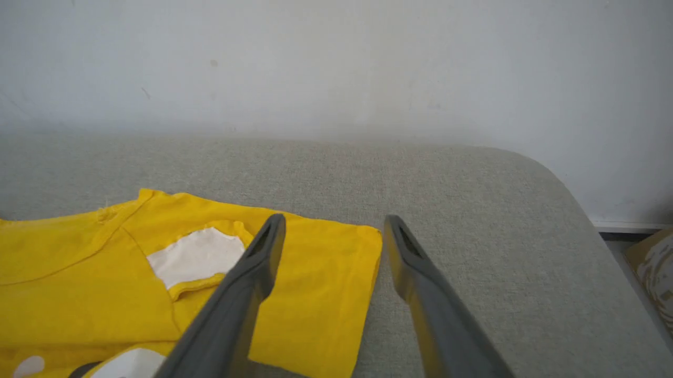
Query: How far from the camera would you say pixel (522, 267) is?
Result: 20.6 centimeters
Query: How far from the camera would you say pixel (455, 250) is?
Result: 21.4 centimeters
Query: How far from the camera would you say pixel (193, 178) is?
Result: 26.3 centimeters
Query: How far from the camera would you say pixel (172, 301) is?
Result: 17.3 centimeters
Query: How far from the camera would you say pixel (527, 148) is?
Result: 40.4 centimeters
